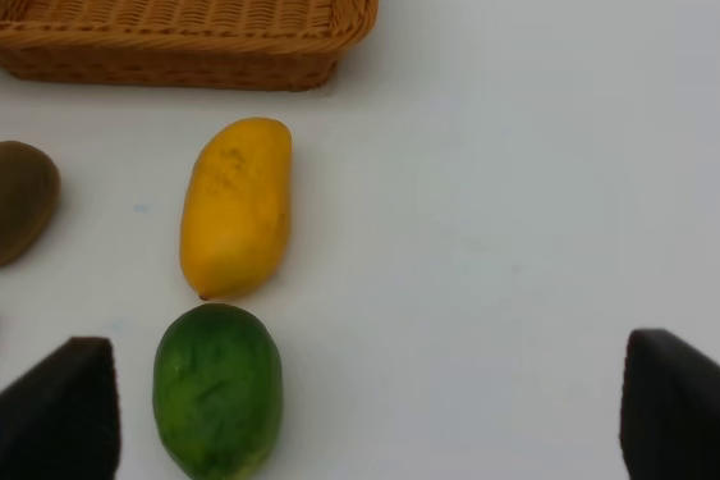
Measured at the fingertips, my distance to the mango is 294 mm.
